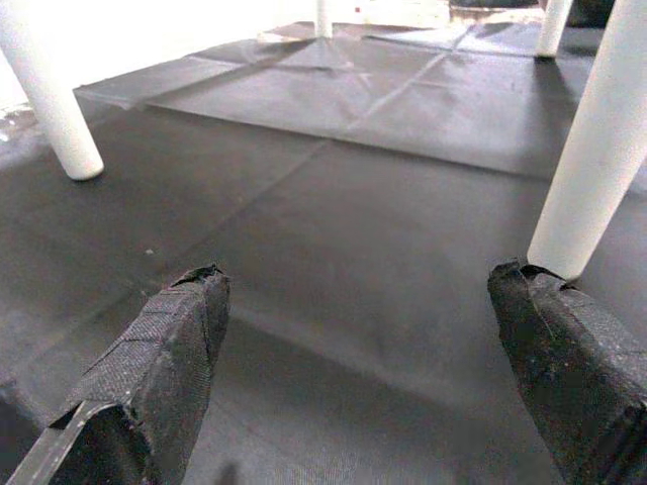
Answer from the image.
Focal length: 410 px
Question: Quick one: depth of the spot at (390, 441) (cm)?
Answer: 15.5 centimetres

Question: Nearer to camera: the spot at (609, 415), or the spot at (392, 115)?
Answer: the spot at (609, 415)

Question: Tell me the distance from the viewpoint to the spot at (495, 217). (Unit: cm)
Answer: 27.3 centimetres

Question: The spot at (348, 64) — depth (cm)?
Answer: 63.2 centimetres

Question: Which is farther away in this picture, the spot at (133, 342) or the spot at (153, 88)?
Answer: the spot at (153, 88)

